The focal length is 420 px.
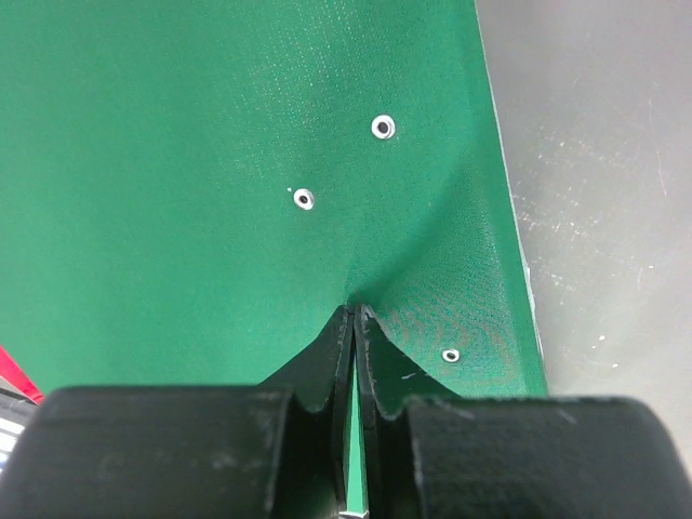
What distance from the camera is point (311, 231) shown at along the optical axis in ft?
0.470

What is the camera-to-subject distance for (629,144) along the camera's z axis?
178mm

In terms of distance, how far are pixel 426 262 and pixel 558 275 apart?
0.354ft

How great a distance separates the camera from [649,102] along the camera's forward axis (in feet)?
0.555

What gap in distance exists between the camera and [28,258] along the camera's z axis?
190mm

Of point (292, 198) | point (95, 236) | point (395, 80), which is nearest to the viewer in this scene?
point (395, 80)

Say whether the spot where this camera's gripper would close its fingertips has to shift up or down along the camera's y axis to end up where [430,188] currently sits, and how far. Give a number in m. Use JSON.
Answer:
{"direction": "up", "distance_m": 0.040}

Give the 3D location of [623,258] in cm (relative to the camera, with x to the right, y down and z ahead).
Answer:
(13.1, -0.1, 20.2)

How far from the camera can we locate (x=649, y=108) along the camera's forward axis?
0.170 m

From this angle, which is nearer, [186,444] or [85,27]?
[186,444]

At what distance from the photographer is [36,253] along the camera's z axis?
0.613 ft

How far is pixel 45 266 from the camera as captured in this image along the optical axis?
19.0cm

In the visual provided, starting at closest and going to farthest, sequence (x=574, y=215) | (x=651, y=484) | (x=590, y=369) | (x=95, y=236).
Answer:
(x=651, y=484) < (x=95, y=236) < (x=574, y=215) < (x=590, y=369)

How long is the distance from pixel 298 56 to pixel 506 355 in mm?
118

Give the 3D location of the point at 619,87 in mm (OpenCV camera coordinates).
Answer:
(108, -70, 168)

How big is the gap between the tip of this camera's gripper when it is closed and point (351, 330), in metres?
0.013

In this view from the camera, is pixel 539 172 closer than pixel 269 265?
No

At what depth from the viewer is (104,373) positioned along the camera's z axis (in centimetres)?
22.3

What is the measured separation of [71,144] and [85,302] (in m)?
0.080

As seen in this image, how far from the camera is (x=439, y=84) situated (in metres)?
0.111

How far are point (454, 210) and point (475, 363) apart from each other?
0.061 meters

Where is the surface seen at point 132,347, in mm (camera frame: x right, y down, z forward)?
(-107, 43, 205)

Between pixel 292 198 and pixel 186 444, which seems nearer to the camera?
pixel 186 444

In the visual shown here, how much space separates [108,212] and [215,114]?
6.8cm

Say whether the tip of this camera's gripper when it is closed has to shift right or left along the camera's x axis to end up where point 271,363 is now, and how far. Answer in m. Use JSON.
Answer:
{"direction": "left", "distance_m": 0.036}

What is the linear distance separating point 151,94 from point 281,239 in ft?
0.203

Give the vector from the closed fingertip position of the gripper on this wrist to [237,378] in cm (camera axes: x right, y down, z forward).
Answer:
(-5.4, 3.6, 4.6)
